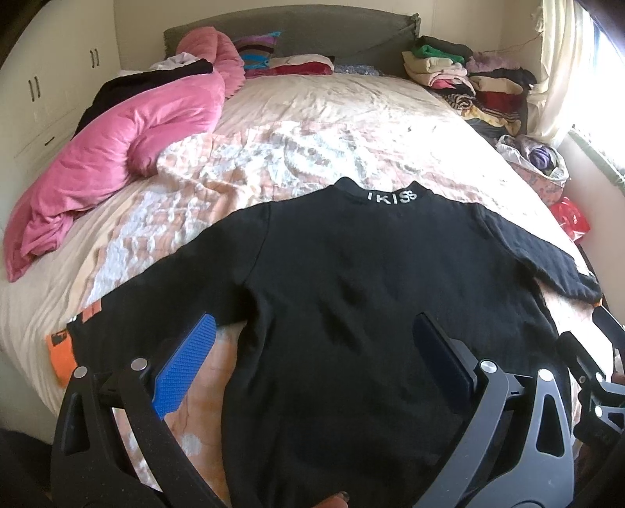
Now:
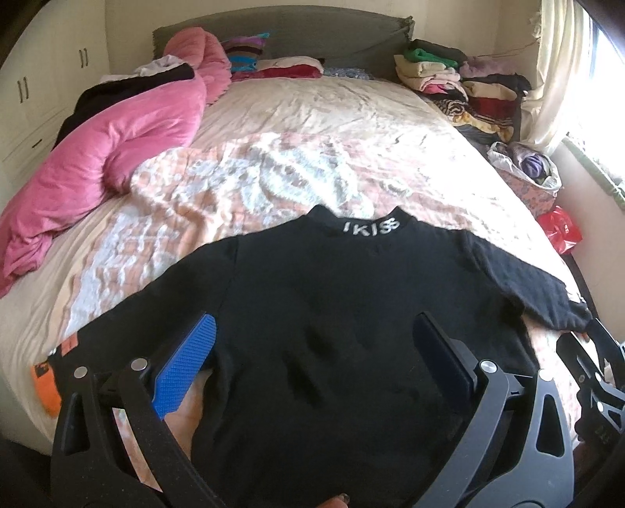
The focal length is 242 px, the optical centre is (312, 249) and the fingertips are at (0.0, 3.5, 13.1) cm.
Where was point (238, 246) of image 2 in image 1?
[271, 210]
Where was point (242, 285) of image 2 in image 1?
[276, 243]
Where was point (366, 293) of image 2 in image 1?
[391, 251]
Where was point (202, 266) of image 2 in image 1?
[236, 229]
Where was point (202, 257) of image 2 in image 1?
[235, 221]
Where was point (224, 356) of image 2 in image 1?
[262, 302]
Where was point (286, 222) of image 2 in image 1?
[313, 192]
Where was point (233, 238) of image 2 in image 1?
[265, 204]
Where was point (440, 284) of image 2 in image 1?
[457, 246]
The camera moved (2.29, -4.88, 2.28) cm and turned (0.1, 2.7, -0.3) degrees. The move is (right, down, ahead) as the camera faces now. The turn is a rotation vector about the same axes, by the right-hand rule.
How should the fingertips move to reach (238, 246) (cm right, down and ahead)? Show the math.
Same point in image 1: (271, 210)
Lens distortion: small
With the camera's turn undone = (271, 210) rotated by (-0.1, -2.7, 0.3) degrees = (259, 210)
Shift in y = 210 - 246 = -36 px
Pixels from centre = 210 - 249 = -39 px
Depth = (focal length * move down - pixels from centre * move ahead) / shift = (242 * (-4.88) - (-39) * 2.28) / (-36) = (-1180.96 - (-88.92)) / (-36) = -1092.04 / (-36) = 30.3 cm
Right of the camera ≈ -9.5 cm
Down from the camera ≈ -0.4 cm
Offset = (right, down, depth) - fingertips = (-9.5, -0.4, 30.3) - (0.0, 3.5, 13.1) = (-9.5, -3.9, 17.2) cm
Between the fingers? no
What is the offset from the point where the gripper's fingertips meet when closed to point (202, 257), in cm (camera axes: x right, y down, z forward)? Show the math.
Same point in image 1: (235, 221)
Lens distortion: too large to triangulate
Depth ≈ 27.7 cm
Right of the camera ≈ -13.6 cm
Down from the camera ≈ 1.1 cm
Offset = (right, down, depth) - fingertips = (-13.6, 1.1, 27.7) - (0.0, 3.5, 13.1) = (-13.6, -2.4, 14.6) cm
Between the fingers? no
